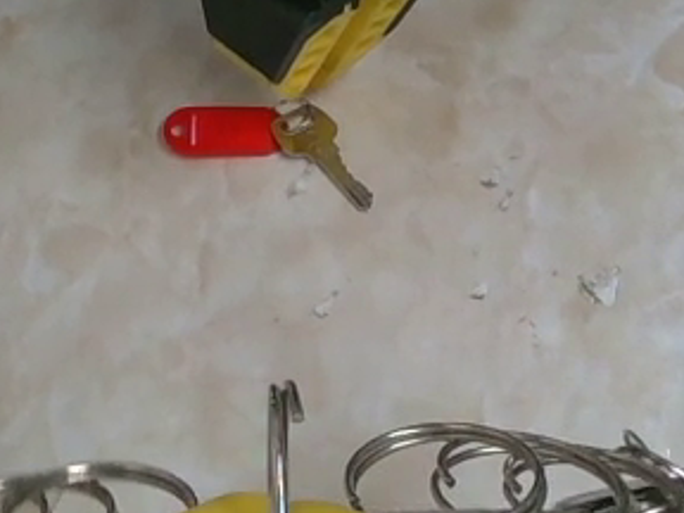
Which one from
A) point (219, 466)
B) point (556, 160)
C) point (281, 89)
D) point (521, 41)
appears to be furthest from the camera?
point (521, 41)

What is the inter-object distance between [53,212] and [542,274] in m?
0.18

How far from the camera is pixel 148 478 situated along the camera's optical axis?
0.997ft

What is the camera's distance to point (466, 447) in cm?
30.9

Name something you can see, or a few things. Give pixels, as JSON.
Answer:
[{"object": "ring", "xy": [281, 452]}]

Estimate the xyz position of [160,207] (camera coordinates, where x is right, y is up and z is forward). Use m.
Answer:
(-0.069, 0.019, 0.352)

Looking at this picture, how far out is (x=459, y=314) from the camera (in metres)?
0.33

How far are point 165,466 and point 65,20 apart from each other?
0.671 ft

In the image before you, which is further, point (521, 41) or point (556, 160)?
point (521, 41)

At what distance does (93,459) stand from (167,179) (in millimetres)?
110

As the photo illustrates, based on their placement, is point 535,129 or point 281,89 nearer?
point 281,89

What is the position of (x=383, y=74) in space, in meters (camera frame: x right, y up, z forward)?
(0.017, 0.074, 0.381)

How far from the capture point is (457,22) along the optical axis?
1.289 feet

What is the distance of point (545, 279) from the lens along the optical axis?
13.27 inches

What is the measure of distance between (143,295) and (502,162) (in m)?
0.14

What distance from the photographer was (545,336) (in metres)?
0.33

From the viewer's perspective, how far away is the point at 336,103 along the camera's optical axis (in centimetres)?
37.4

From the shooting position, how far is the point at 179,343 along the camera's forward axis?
327 millimetres
